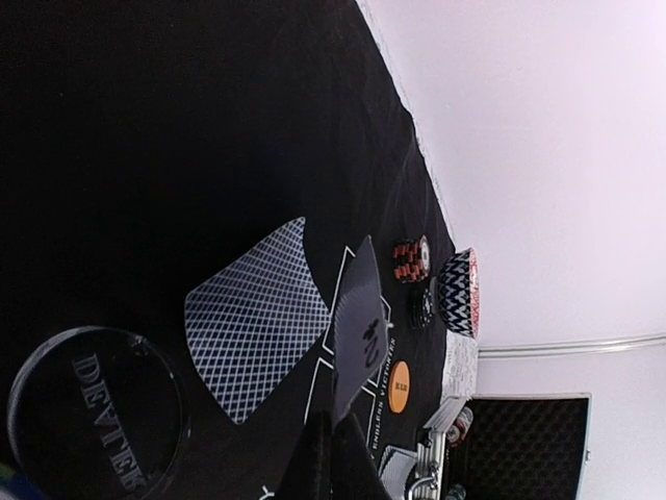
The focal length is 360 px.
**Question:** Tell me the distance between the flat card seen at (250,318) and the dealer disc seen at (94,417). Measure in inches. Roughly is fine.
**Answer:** 3 inches

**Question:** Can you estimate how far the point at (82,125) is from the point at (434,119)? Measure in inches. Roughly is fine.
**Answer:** 18 inches

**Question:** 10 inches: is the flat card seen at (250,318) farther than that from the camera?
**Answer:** no

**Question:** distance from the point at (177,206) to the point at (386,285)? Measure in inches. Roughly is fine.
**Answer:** 8 inches

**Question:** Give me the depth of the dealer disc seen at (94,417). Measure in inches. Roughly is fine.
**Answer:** 3 inches

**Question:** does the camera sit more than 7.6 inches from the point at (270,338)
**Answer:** no

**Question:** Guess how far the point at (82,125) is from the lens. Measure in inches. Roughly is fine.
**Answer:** 3 inches

